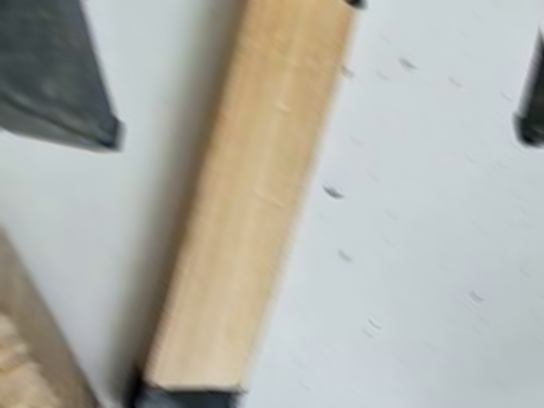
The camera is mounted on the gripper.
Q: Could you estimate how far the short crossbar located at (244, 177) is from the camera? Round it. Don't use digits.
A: five inches
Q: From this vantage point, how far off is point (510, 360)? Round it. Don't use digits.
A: seven inches
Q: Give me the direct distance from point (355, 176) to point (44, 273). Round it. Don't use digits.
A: three inches
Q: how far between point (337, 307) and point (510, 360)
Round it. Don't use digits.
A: three inches
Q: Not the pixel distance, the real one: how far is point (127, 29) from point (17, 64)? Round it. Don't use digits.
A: two inches
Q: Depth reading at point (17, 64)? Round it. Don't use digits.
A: three inches
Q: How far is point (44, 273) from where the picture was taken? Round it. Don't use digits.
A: five inches
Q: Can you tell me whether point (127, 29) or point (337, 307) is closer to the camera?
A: point (127, 29)
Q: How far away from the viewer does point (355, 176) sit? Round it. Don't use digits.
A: six inches
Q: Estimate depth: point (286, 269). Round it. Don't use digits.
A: six inches
